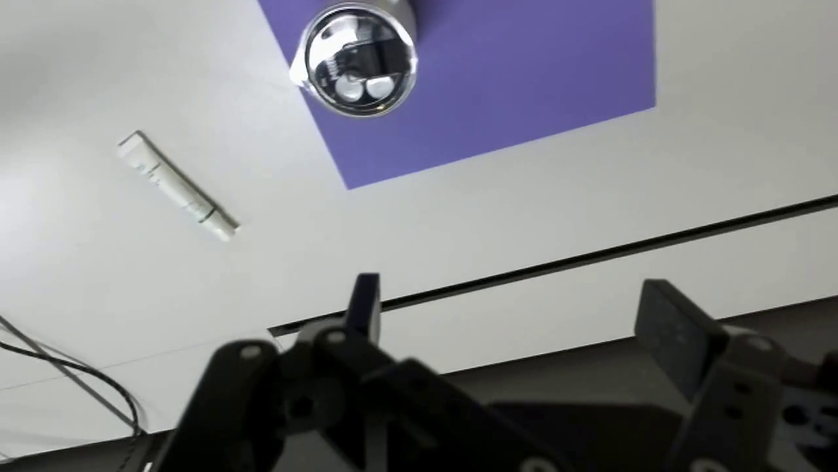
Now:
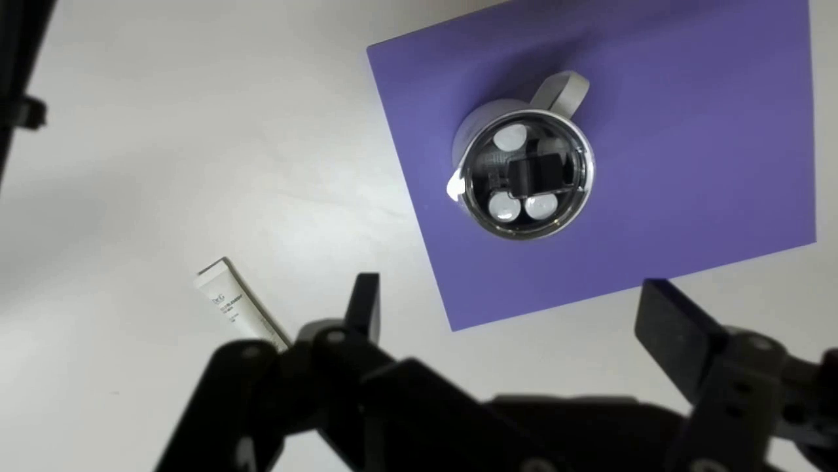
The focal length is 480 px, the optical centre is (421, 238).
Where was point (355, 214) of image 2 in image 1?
[245, 89]
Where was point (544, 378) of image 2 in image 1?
[430, 224]
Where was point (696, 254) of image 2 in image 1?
[550, 118]
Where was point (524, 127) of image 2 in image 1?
[352, 17]
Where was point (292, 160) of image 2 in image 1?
[177, 40]
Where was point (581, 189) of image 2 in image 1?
[408, 73]
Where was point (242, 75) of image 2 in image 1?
out of view
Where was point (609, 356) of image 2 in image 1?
[481, 206]
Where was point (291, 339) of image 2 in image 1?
[212, 199]
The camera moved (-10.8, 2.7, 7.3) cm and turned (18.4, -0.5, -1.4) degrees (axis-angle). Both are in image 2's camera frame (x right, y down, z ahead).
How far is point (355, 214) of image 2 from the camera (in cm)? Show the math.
Match in image 1: (245, 89)
Lens distortion: small
With the camera's turn undone = (245, 89) rotated by (-18.4, 0.5, 1.4) degrees = (259, 244)
Shift in x = 259 − 355 = -96 px
Pixels from centre = 259 − 421 = -162 px
Depth = (focal length × move right − pixels from centre × move ahead) ÷ shift = (480 × (-10.8) − (-162) × 7.3) ÷ (-96) = (-5184 − (-1182.6)) ÷ (-96) = -4001.4 ÷ (-96) = 41.7 cm
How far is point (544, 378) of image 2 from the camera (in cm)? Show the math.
Match in image 1: (430, 224)
Lens distortion: small
With the camera's turn undone = (430, 224) rotated by (-18.4, 0.5, 1.4) degrees = (433, 383)
Shift in x = 433 − 544 = -111 px
Pixels from centre = 433 − 421 = 12 px
Depth = (focal length × move right − pixels from centre × move ahead) ÷ shift = (480 × (-10.8) − 12 × 7.3) ÷ (-111) = (-5184 − 87.6) ÷ (-111) = -5271.6 ÷ (-111) = 47.5 cm
